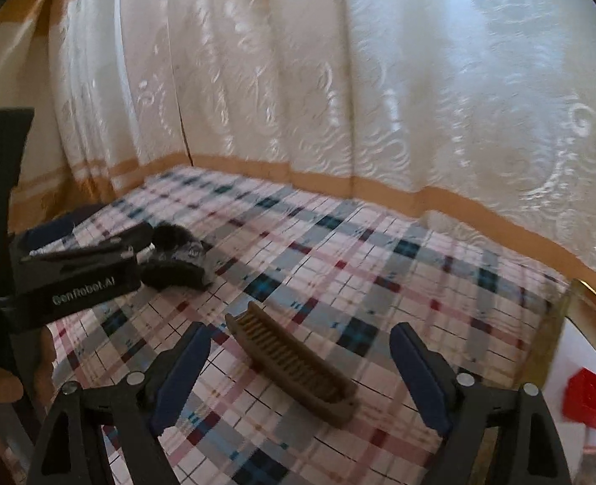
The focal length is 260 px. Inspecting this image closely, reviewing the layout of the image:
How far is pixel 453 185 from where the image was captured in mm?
239

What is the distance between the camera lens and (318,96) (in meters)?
0.24

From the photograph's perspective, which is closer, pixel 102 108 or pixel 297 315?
pixel 297 315

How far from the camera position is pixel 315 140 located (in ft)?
0.92

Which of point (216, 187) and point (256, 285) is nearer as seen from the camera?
point (256, 285)

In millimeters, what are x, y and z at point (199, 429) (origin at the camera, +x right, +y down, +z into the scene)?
(-57, 106, 112)

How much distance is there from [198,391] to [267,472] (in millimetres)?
66

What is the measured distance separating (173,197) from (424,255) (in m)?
0.34

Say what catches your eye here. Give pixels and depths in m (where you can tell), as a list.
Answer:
- red block (591, 398)
- plaid tablecloth (380, 268): 0.211 m
- brown brush (296, 365): 0.134 m

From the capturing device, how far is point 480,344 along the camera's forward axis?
0.468ft

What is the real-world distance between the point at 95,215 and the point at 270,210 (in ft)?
1.01

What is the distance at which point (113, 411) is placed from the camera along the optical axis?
4.9 cm

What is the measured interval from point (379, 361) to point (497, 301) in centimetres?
12.5

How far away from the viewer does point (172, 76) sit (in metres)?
0.34

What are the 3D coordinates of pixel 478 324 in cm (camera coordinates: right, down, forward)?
(13.9, 6.1, 15.6)

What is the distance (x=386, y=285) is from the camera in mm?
195

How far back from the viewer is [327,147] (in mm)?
277

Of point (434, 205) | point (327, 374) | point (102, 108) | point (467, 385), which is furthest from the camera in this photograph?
point (102, 108)
